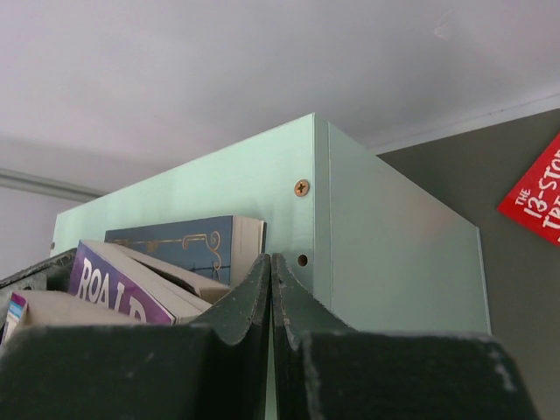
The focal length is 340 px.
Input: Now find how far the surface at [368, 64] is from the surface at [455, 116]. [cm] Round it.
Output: around 16 centimetres
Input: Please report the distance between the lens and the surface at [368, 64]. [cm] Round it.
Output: around 36 centimetres
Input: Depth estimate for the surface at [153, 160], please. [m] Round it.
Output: around 0.62 metres
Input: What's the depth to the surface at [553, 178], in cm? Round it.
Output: around 36 centimetres
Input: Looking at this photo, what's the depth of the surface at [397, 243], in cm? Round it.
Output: around 21 centimetres
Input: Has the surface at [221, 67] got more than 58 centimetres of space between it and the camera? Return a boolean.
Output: false
